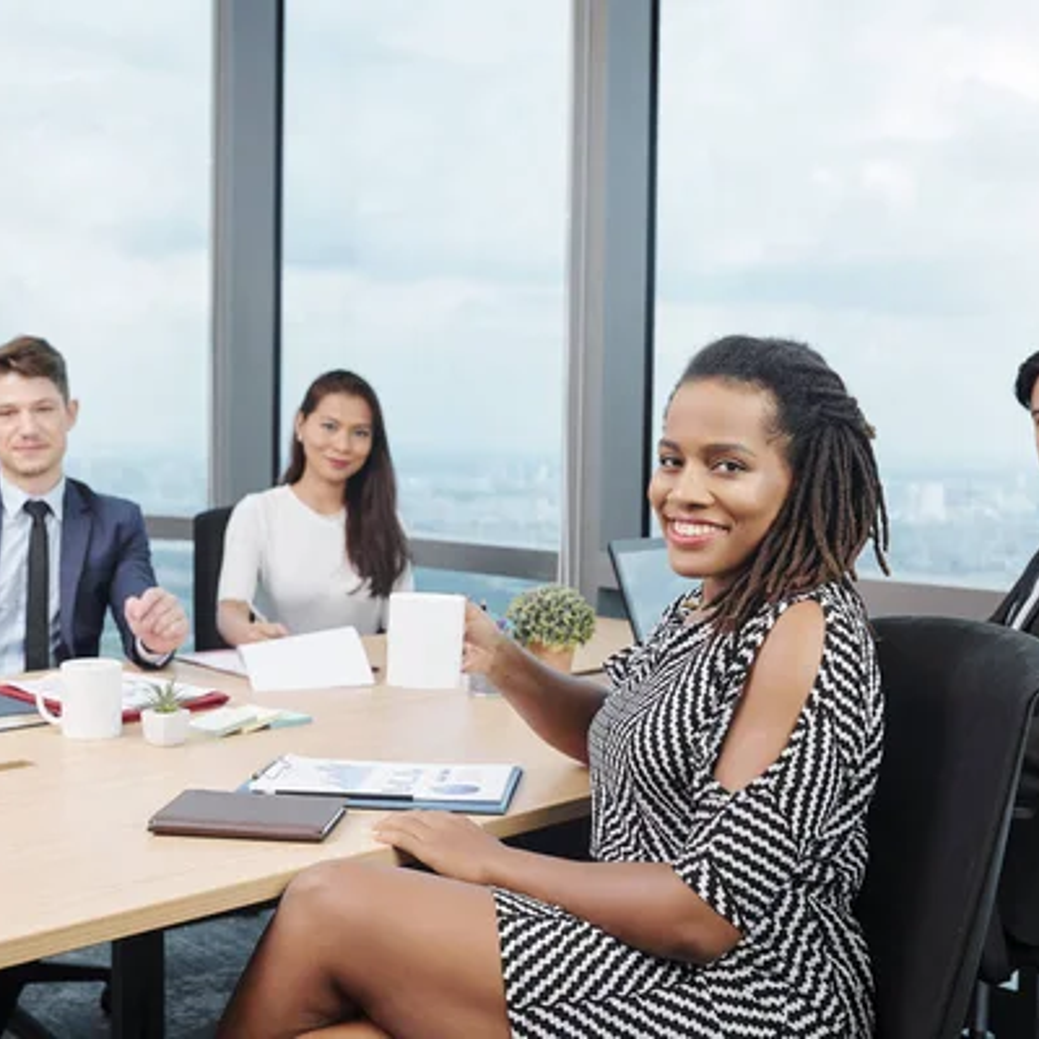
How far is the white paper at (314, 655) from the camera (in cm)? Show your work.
Endpoints: (244, 672), (366, 654)
Physical size ≈ 22.8 cm
Size in pixels = √((366 - 244)² + (672 - 654)²) = 123 px
Focal length ≈ 1390 px
Distance from the camera = focal length × physical size / size in pixels = 1390 × 22.8 / 123 = 257.7 cm
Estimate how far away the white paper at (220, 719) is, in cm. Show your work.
Endpoints: (190, 728), (257, 714)
Physical size ≈ 10.3 cm
Size in pixels = √((257 - 190)² + (728 - 714)²) = 68 px
Distance from the camera = focal length × physical size / size in pixels = 1390 × 10.3 / 68 = 210.5 cm
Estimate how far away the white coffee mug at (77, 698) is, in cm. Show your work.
Endpoints: (38, 699), (122, 699)
Physical size ≈ 12.2 cm
Size in pixels = 122 - 38 = 84 px
Distance from the camera = focal length × physical size / size in pixels = 1390 × 12.2 / 84 = 201.9 cm
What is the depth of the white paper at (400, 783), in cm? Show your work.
Endpoints: (252, 776), (517, 787)
Physical size ≈ 34.1 cm
Size in pixels = √((517 - 252)² + (787 - 776)²) = 265 px
Distance from the camera = focal length × physical size / size in pixels = 1390 × 34.1 / 265 = 178.9 cm
